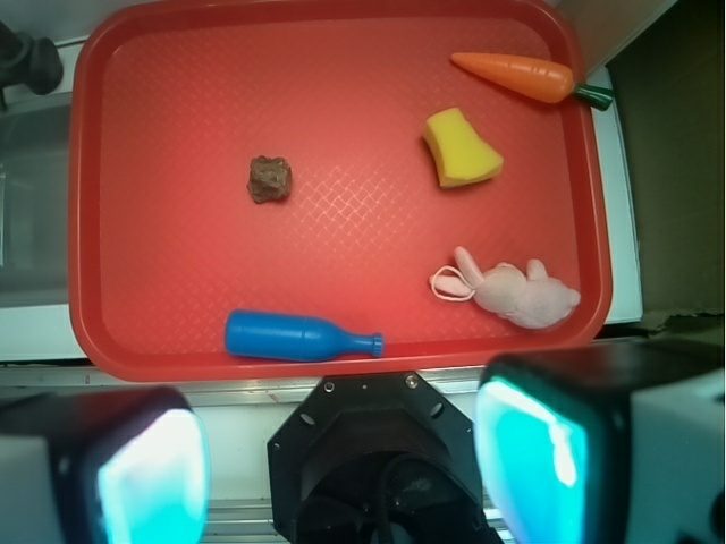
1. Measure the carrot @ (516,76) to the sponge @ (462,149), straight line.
82 mm
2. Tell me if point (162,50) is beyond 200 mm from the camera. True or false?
True
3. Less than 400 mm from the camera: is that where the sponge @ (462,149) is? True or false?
True
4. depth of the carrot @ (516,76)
299 mm
